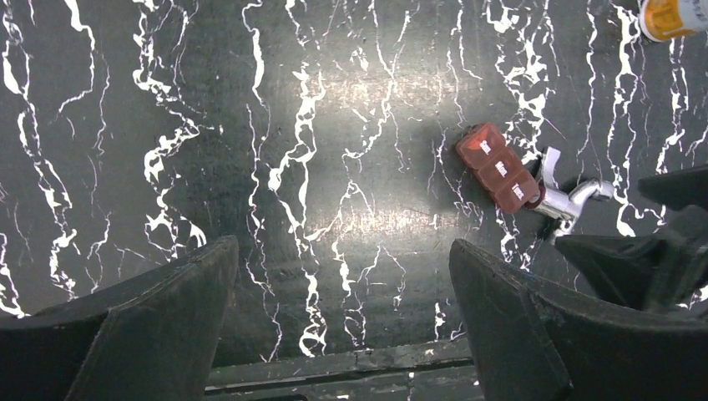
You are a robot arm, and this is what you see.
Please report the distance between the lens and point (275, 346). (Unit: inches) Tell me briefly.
The range from the camera to point (275, 346) is 14.3 inches.

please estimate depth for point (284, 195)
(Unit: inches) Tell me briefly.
Measured from the camera, point (284, 195) is 13.2 inches away.

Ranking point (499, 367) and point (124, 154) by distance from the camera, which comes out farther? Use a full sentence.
Of point (499, 367) and point (124, 154), the more remote from the camera is point (124, 154).

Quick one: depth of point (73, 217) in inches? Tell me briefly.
The camera's distance to point (73, 217) comes out to 12.4 inches.

